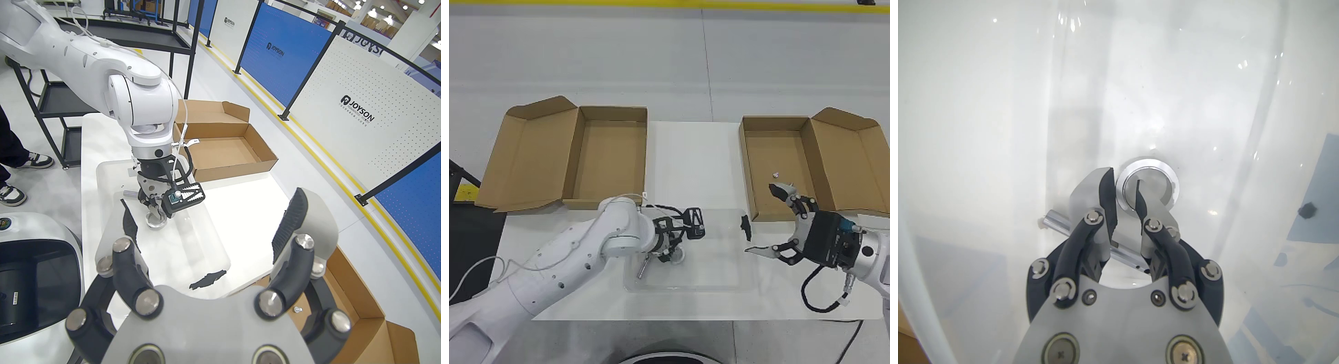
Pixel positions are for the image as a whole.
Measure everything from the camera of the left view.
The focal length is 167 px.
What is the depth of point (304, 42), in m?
2.01
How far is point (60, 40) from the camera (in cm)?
23.1
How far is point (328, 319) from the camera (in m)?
0.06
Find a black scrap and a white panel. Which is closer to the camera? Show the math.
Black scrap: pixel (208, 277), depth ≈ 28.9 cm
White panel: pixel (361, 103), depth ≈ 169.0 cm
Depths: 28.9 < 169.0
Closer: black scrap
